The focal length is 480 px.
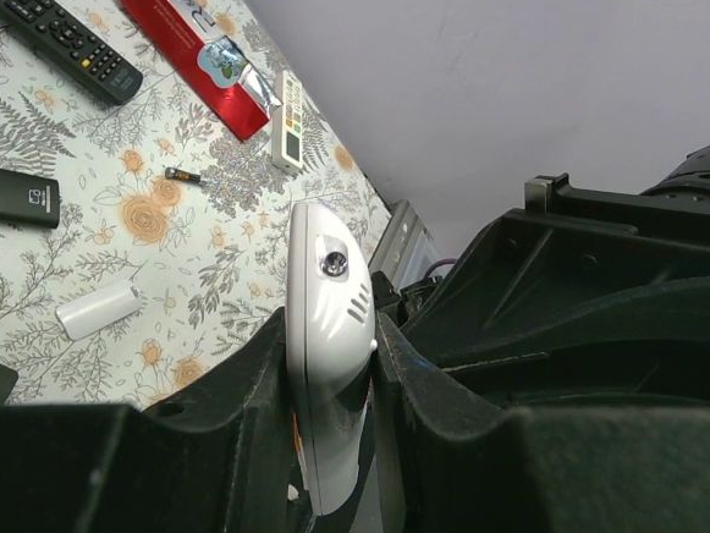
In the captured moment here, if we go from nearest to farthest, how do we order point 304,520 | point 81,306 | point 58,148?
1. point 81,306
2. point 58,148
3. point 304,520

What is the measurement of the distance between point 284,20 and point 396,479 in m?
0.734

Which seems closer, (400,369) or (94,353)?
(400,369)

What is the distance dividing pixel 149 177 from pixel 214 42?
6.76 inches

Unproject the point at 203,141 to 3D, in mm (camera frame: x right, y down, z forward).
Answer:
(-160, -132, 498)

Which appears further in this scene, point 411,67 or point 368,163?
point 368,163

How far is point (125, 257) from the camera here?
1.262ft

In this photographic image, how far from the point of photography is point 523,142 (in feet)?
2.300

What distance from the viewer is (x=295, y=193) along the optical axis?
59.2 cm

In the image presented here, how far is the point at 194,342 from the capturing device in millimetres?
412

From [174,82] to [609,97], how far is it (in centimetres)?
54.4

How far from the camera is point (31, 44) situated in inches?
14.84

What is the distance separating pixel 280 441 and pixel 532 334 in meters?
0.085

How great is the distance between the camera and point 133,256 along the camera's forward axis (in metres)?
0.391

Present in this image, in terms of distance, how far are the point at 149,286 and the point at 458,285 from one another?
11.92 inches

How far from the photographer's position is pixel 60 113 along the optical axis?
0.379 meters

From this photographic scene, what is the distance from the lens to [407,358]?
0.102 metres

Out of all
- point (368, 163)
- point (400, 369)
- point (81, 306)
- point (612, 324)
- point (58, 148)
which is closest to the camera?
point (400, 369)

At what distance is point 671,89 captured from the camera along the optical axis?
0.610m

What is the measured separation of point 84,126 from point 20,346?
7.59 inches

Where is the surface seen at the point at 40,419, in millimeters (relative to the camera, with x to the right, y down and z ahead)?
(-22, 11, 33)

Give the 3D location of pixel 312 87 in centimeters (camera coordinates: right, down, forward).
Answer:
(-6.6, -27.6, 73.3)

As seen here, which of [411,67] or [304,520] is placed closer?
[304,520]
